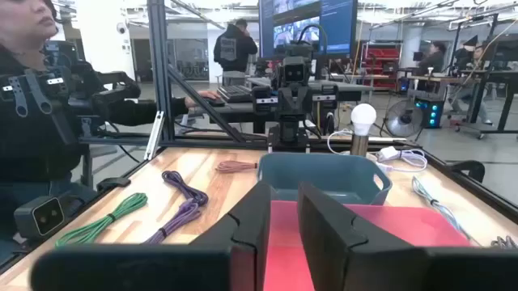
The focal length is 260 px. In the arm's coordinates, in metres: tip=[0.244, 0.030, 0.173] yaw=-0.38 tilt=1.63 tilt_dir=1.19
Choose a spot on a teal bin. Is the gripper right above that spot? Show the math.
Teal bin: pixel (344, 175)
Where the gripper would land: below the picture
Error right in the picture ≈ 0.150 m
Error up in the picture ≈ 0.360 m
Picture right, in the arm's axes = (cos(yaw), sin(yaw)) = (cos(-0.38), sin(-0.38)) = (0.929, -0.371)
Picture up, in the arm's axes = (-sin(yaw), cos(yaw)) = (0.371, 0.929)
Move = error right × picture right + error up × picture up = 0.150 × (0.929, -0.371) + 0.360 × (0.371, 0.929) = (0.273, 0.279) m
Target = tip + move = (0.244, 0.030) + (0.273, 0.279) = (0.517, 0.309) m
Distance to move = √(0.273² + 0.279²) = 0.390 m
Lined up (within 0.02 m)? 0.390 ≥ 0.02, so no
